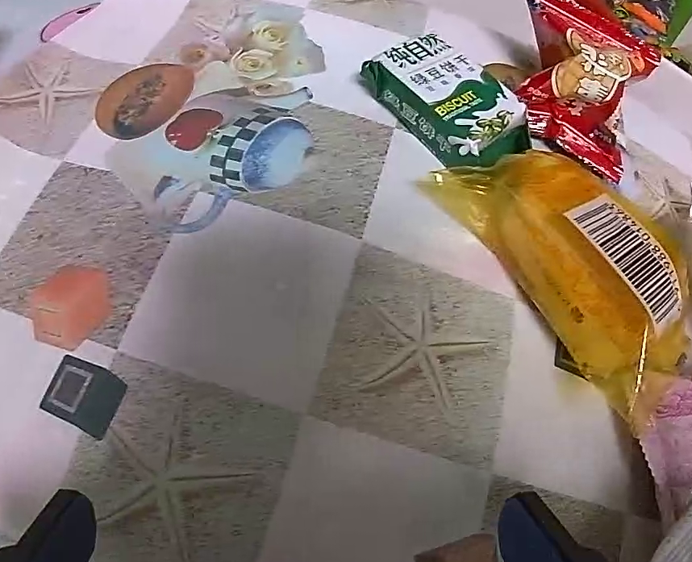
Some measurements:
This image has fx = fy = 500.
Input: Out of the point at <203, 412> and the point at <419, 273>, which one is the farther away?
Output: The point at <419, 273>.
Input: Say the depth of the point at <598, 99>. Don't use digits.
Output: Eight inches.
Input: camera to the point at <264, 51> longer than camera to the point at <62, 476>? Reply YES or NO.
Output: YES.
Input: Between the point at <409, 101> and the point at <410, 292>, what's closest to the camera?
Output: The point at <410, 292>.
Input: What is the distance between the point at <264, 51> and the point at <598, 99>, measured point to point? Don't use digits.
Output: Six inches.
